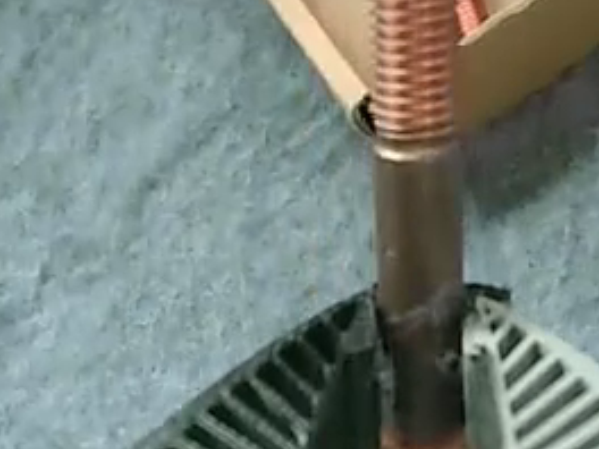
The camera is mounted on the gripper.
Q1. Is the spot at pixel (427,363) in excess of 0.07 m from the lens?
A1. Yes

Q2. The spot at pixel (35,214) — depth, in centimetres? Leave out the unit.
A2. 26.3

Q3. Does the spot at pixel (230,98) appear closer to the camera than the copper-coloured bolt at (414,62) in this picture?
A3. No

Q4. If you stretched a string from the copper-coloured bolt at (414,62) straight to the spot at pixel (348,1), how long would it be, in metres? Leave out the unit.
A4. 0.145

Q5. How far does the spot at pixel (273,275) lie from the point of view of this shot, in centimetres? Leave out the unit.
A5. 23.3

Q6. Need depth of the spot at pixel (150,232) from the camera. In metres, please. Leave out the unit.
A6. 0.249

